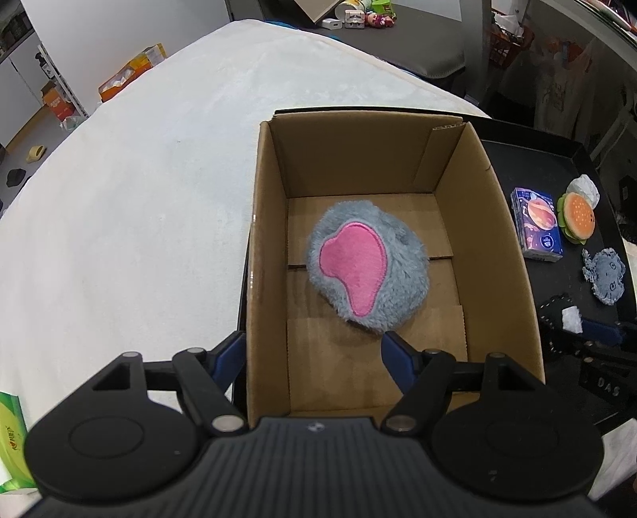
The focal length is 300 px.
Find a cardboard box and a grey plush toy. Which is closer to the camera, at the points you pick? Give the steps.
Cardboard box: at (310, 362), depth ≈ 21.0 cm
Grey plush toy: at (366, 259), depth ≈ 16.7 cm
Depths: 16.7 < 21.0
Answer: grey plush toy
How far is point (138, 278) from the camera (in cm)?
26.0
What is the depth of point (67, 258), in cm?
28.2
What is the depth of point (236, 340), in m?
0.13
